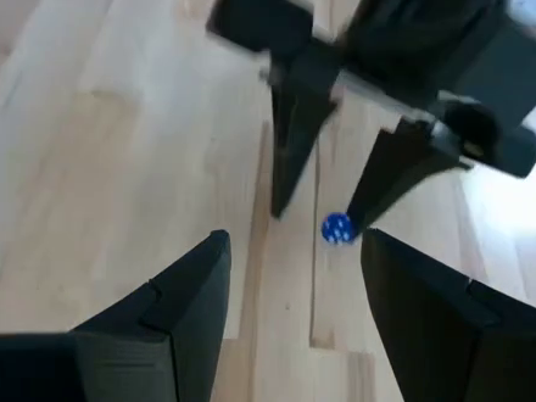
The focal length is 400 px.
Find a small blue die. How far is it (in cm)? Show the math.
Position in the image: (338, 232)
Endpoints: (338, 213), (338, 244)
Size in pixels = 244 − 213 = 31 px
Physical size ≈ 1.8 cm
Depth = focal length × physical size / size in pixels = 400 × 1.8 / 31 = 23.2 cm
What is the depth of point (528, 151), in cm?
20.8
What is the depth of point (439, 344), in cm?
6.9
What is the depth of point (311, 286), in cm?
25.3
